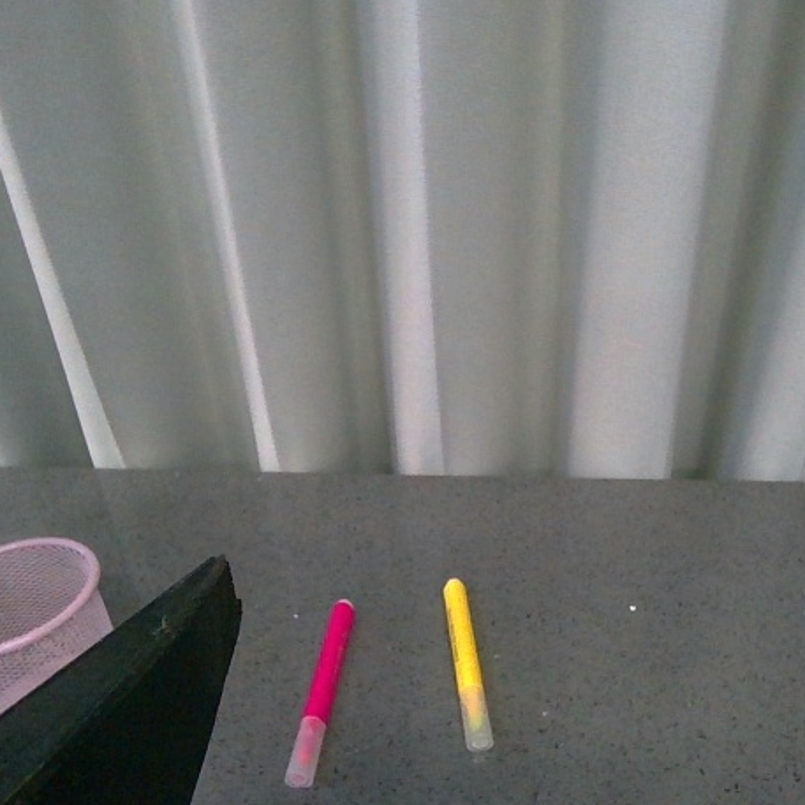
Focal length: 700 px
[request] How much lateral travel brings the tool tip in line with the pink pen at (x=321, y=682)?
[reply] Looks like 92 millimeters left.
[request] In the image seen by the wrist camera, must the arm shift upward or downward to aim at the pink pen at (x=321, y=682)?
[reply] Camera frame says down.
